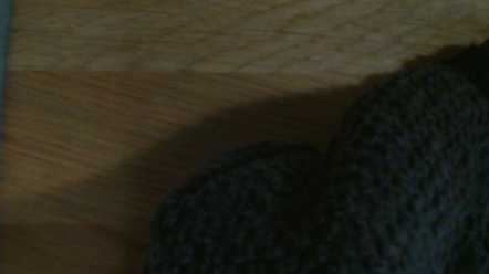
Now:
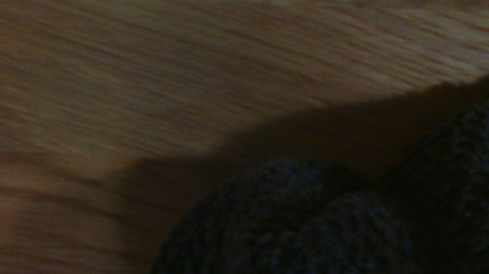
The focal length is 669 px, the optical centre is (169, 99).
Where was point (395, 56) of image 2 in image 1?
out of view
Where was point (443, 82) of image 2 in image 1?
out of view
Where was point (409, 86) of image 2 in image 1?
out of view
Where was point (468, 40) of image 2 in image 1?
out of view
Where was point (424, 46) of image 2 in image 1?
out of view
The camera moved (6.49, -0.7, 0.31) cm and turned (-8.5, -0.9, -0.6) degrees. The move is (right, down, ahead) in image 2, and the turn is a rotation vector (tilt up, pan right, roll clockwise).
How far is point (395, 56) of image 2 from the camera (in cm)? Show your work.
Match in image 1: out of view, so can't triangulate
Depth ~ 21.5 cm
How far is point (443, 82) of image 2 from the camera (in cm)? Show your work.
Match in image 1: out of view, so can't triangulate
Depth ~ 21.4 cm
